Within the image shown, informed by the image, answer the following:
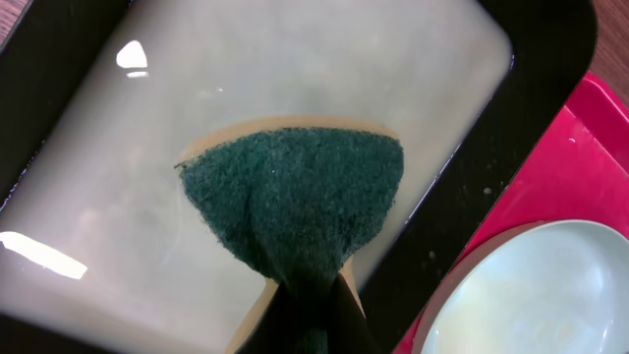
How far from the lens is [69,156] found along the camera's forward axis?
5.43 inches

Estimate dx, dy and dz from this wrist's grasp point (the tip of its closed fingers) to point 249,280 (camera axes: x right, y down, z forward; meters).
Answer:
(-0.034, 0.021, 0.075)

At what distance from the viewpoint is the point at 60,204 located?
141 millimetres

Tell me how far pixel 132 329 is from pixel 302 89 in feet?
0.485

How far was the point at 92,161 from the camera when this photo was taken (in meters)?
0.141

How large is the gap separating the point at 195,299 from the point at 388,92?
0.148 m

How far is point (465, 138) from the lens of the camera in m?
0.181

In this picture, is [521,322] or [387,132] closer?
[387,132]

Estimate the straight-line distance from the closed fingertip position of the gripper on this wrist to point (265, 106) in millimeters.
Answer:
93

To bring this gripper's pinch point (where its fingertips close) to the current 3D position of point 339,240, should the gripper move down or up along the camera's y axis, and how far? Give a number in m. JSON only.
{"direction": "up", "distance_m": 0.018}

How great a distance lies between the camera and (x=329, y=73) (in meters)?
0.158

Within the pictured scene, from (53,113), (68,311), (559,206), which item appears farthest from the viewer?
(559,206)

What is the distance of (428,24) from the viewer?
0.541ft

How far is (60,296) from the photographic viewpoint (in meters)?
0.149

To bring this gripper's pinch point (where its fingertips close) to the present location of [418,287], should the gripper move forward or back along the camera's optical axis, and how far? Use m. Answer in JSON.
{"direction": "forward", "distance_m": 0.062}

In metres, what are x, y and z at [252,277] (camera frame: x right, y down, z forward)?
(-0.034, 0.053, 0.170)

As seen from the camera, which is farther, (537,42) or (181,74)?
(537,42)

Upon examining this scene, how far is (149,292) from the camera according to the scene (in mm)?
159

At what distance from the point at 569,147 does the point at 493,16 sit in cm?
10.2

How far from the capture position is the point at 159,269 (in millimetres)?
158

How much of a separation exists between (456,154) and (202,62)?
0.141m

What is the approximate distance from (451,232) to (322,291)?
0.340 ft

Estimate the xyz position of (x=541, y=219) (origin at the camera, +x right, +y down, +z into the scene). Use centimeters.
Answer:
(15.1, 2.8, 21.1)

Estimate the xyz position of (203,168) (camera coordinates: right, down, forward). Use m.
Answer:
(-0.026, -0.002, 0.076)

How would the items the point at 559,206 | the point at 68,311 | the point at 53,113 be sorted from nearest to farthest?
the point at 53,113
the point at 68,311
the point at 559,206

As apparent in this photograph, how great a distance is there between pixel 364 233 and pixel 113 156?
4.81 inches

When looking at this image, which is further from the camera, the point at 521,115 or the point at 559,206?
the point at 559,206
